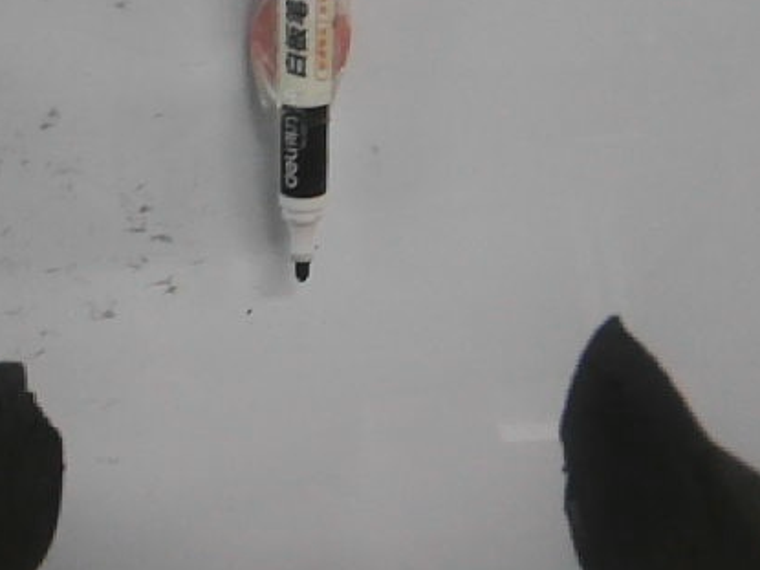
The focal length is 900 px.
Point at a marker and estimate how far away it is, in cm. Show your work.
Pixel: (301, 28)
Endpoints: (251, 54), (347, 54)
Size in the image = 347 - 251 = 96 px
Physical size ≈ 2.8 cm
Depth = focal length * physical size / size in the image = 900 * 2.8 / 96 = 26.2 cm
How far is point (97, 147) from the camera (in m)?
0.28
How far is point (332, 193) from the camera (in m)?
0.29
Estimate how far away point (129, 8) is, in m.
0.27
